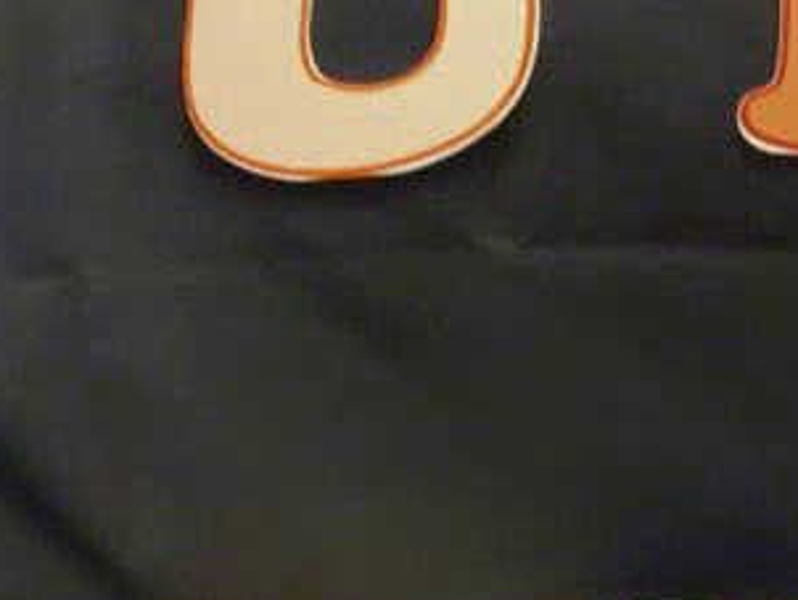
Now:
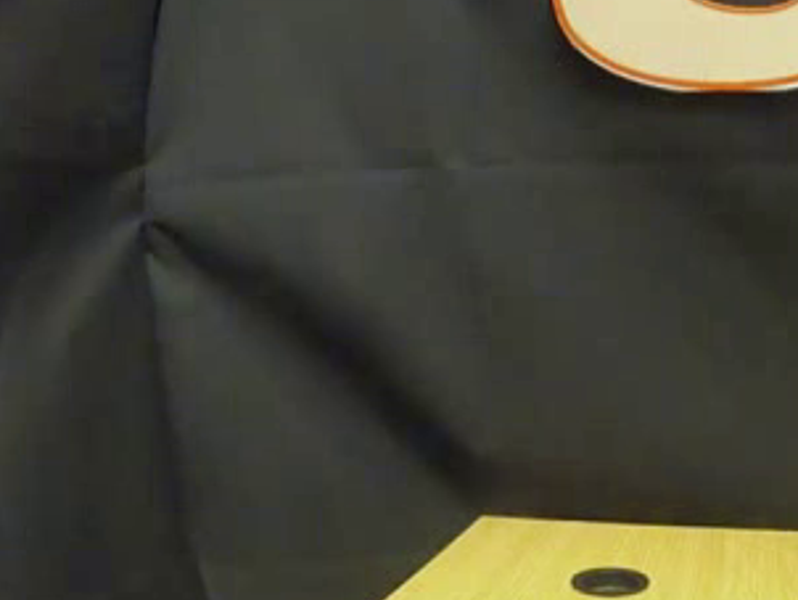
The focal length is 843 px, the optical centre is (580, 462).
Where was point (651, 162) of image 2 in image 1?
[282, 258]
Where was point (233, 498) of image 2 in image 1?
out of view
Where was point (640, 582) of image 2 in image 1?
out of view
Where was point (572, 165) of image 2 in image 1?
[188, 264]
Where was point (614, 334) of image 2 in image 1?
[237, 439]
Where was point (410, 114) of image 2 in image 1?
[46, 217]
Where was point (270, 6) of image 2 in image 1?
out of view
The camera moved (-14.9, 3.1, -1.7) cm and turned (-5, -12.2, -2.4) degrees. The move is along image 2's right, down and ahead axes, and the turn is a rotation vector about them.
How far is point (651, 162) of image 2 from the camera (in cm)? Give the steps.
In image 1: (282, 258)
Lens distortion: too large to triangulate
Depth by eye ~ 59.0 cm
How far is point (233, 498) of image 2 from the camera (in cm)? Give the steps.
In image 1: out of view, so can't triangulate
Depth by eye ~ 67.6 cm
